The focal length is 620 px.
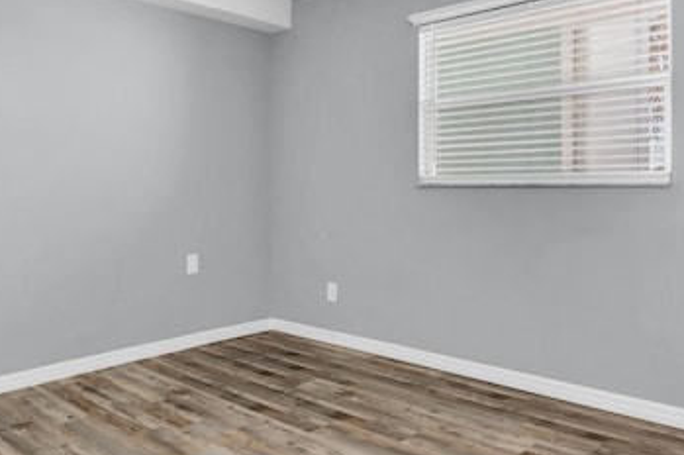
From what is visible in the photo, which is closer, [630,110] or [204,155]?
[630,110]

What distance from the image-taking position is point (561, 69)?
3067 mm

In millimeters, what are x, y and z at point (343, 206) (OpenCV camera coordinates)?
(15, -147, 4148)

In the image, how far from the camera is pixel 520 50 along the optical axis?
3.23 m

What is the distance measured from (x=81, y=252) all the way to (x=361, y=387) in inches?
70.2

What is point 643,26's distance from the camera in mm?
2769

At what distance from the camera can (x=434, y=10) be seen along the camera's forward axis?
352 centimetres

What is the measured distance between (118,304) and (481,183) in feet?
7.50

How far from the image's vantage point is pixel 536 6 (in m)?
3.09

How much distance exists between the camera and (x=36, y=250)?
11.2 ft

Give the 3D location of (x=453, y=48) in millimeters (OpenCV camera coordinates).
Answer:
(654, -1052, 3519)

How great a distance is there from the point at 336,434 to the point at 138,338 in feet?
5.66

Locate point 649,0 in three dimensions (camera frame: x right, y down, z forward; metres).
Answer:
(1.41, -1.04, 2.74)

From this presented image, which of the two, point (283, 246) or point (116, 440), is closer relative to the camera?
point (116, 440)

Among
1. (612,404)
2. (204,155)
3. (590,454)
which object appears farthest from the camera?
(204,155)

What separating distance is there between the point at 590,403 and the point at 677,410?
39 cm

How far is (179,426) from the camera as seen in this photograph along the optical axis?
2850 millimetres

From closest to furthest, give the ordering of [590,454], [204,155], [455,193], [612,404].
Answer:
[590,454], [612,404], [455,193], [204,155]

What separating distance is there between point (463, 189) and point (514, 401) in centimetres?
115

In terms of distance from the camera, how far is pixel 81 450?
103 inches

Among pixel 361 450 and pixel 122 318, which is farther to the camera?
pixel 122 318

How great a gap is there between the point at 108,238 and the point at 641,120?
118 inches

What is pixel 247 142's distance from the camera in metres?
4.47
